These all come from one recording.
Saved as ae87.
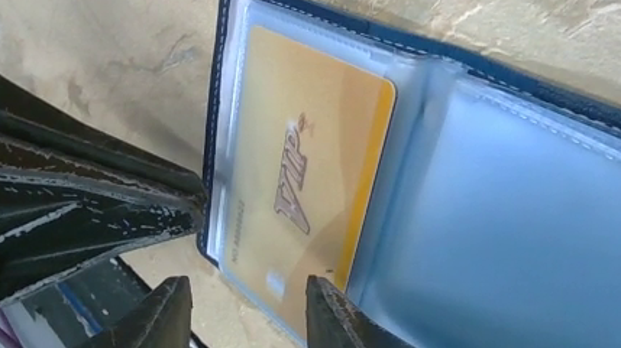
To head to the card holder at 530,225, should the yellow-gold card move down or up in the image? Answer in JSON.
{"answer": "down"}
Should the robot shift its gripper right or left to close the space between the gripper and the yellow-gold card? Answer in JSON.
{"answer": "right"}
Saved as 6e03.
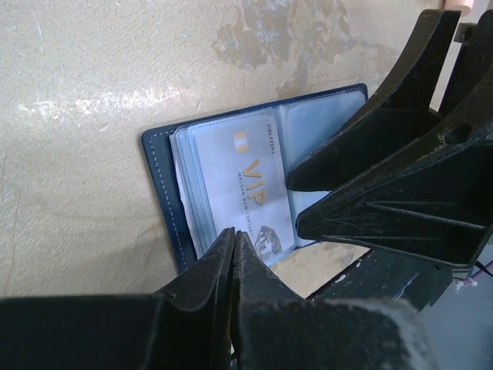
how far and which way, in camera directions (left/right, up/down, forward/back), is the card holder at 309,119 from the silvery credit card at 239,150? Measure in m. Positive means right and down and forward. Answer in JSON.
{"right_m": 0.044, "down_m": -0.024, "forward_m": 0.027}
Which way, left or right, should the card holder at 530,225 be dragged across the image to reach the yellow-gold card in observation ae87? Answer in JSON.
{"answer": "left"}
